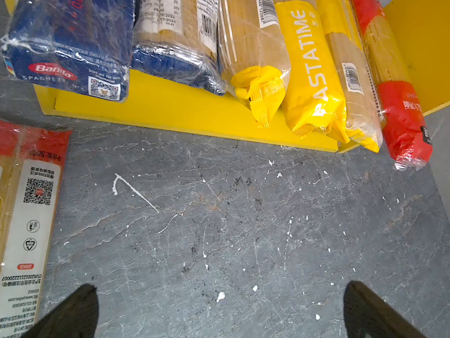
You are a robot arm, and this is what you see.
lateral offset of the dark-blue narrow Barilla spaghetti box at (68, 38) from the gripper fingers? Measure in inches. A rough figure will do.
Left 3 inches
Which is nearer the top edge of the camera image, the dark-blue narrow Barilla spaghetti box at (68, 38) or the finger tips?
The dark-blue narrow Barilla spaghetti box at (68, 38)
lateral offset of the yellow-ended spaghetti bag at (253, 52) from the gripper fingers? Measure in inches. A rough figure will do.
Right 1 inch
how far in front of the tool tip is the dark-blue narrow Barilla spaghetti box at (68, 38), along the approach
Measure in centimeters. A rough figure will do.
10 centimeters
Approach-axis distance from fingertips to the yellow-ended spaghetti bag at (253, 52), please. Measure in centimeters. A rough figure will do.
17 centimeters
